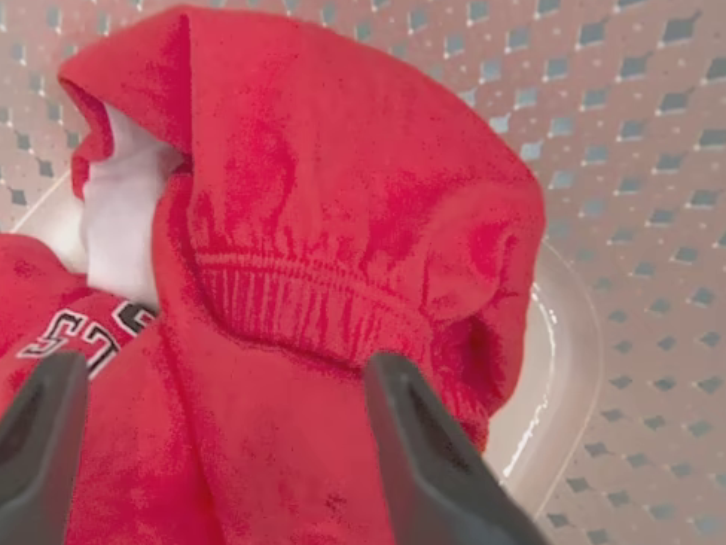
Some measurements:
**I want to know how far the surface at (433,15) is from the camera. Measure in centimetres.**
roughly 20.3 centimetres

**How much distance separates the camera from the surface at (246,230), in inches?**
roughly 6.3 inches

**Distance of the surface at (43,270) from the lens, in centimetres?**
roughly 21.0 centimetres

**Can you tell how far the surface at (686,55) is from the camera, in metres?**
roughly 0.171 metres

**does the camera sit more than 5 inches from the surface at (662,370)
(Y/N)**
Y

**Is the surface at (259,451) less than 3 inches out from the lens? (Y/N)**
N

